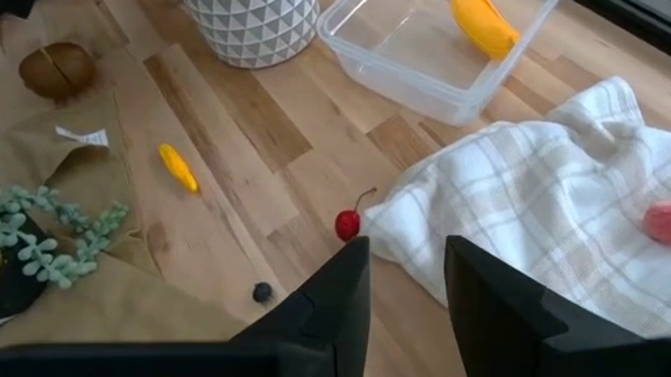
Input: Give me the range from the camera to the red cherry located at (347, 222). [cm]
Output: The red cherry located at (347, 222) sits about 32.3 centimetres away.
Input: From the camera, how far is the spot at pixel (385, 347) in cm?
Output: Estimated at 29.6 centimetres.
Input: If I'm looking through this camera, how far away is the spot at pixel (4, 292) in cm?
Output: Roughly 31.6 centimetres from the viewpoint.
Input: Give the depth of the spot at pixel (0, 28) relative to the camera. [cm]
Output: Estimated at 55.7 centimetres.
